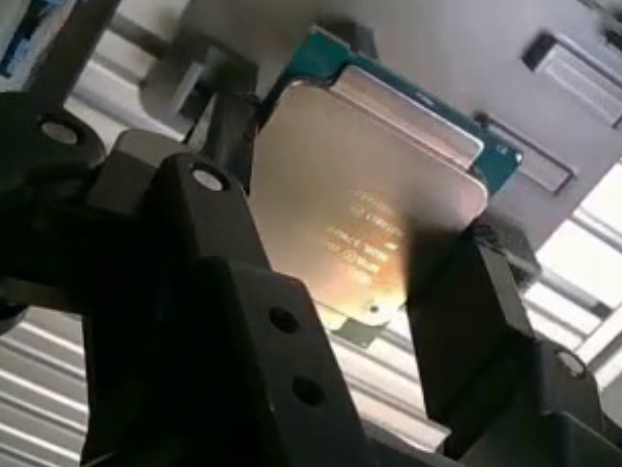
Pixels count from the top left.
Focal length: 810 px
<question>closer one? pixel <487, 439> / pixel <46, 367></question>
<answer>Comparing pixel <487, 439> and pixel <46, 367>, the smaller distance from the camera belongs to pixel <487, 439>.</answer>
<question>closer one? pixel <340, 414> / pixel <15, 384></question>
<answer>Comparing pixel <340, 414> and pixel <15, 384>, the smaller distance from the camera belongs to pixel <340, 414>.</answer>
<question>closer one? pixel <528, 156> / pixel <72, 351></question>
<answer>Comparing pixel <528, 156> and pixel <72, 351>, the smaller distance from the camera belongs to pixel <528, 156>.</answer>
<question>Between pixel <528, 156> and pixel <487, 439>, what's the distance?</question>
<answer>The distance of pixel <528, 156> from pixel <487, 439> is about 29.9 centimetres.</answer>
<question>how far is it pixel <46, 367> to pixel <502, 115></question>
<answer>The distance separating pixel <46, 367> and pixel <502, 115> is roughly 29.1 centimetres.</answer>
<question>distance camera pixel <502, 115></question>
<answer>The camera's distance to pixel <502, 115> comes out to 39.2 centimetres.</answer>
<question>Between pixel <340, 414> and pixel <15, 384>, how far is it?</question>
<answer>The straight-line distance between pixel <15, 384> and pixel <340, 414> is 44.0 centimetres.</answer>
